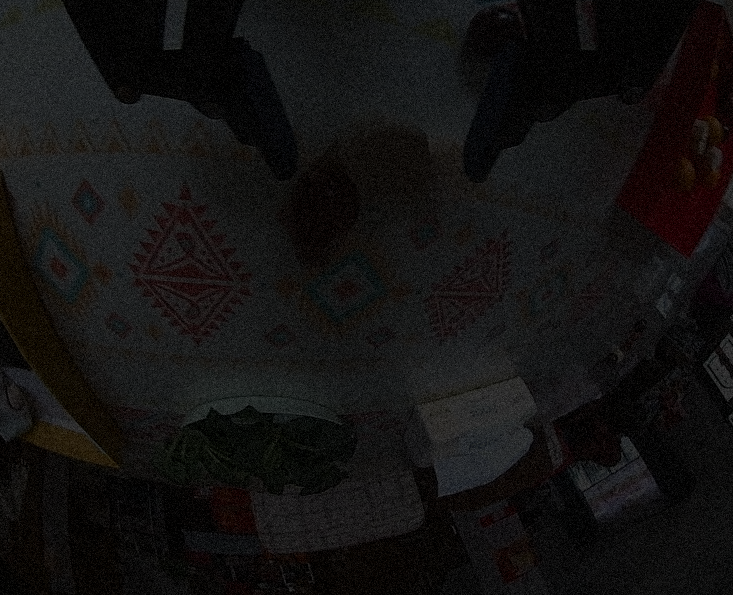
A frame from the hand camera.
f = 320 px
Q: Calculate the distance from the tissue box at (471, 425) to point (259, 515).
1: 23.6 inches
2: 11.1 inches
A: 1
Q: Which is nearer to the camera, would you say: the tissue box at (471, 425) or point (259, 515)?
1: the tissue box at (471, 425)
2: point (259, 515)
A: 1
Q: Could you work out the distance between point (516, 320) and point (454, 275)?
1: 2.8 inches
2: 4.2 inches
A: 2
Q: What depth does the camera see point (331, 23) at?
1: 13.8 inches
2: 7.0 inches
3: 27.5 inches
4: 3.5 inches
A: 4
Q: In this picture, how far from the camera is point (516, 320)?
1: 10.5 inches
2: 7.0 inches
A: 1
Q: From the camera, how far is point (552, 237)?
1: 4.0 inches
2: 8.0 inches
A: 2
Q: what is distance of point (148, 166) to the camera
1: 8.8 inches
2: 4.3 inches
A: 2
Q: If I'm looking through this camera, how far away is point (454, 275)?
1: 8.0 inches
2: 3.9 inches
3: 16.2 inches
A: 1
